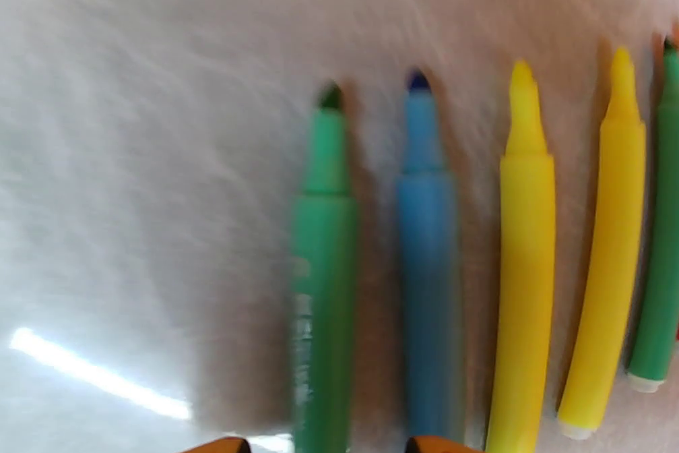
Q: How much does the wrist need to advance for the fingertips to be even with the green pen at (x=322, y=286)? Report lengths in centimeters. Reply in plain English.
A: 2.4 cm in the pointing direction.
Q: In the wrist camera image, what side-to-side and up-down translation aligns the tool tip with the green pen at (x=322, y=286)? Report lengths in centimeters. Reply in plain English.
A: Jog 0.1 cm left and 2.6 cm up.
